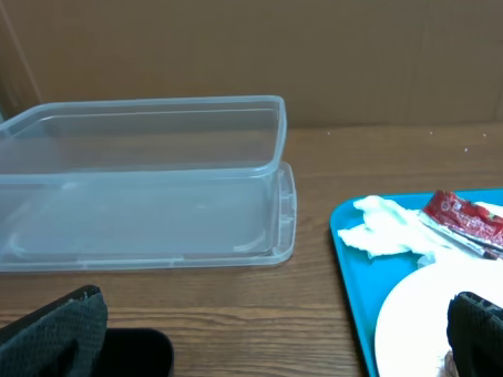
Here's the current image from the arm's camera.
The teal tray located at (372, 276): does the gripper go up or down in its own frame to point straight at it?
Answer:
down
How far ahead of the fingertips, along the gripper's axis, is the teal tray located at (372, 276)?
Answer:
17.4 cm
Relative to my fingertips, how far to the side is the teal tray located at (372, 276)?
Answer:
8.1 cm right
